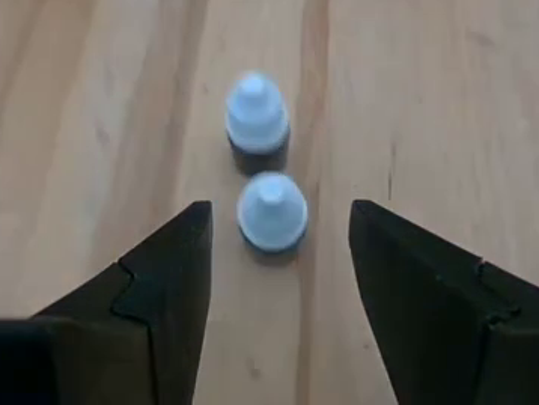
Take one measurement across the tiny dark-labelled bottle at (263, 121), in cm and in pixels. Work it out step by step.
True span ~ 1.7 cm
Edges: (227, 127), (288, 118)
Span in the image = sqrt((288 - 227)**2 + (127 - 118)**2) = 62 px
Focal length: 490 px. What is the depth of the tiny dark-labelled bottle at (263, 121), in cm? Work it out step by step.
Distance = focal length * true span / span in the image = 490 * 1.7 / 62 = 13.4 cm
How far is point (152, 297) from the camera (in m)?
0.064
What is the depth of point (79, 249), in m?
0.157
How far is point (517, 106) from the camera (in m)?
0.163
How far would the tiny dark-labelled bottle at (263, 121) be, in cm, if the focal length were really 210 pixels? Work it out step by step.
Distance = focal length * true span / span in the image = 210 * 1.7 / 62 = 5.8 cm
